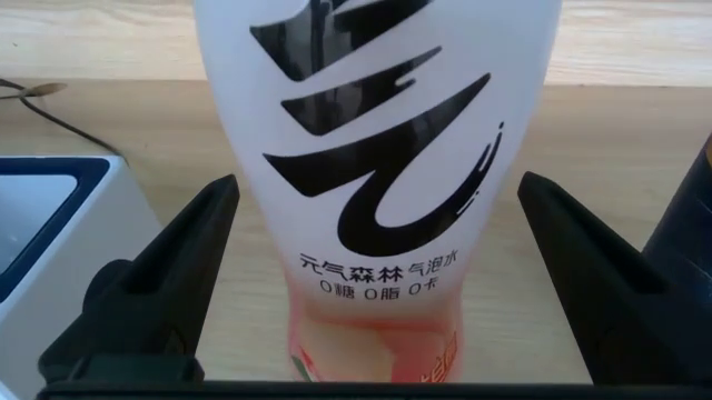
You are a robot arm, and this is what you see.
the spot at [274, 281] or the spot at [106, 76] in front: the spot at [274, 281]
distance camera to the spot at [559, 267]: 97 millimetres
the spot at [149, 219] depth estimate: 195 millimetres
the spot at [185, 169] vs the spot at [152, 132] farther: the spot at [152, 132]
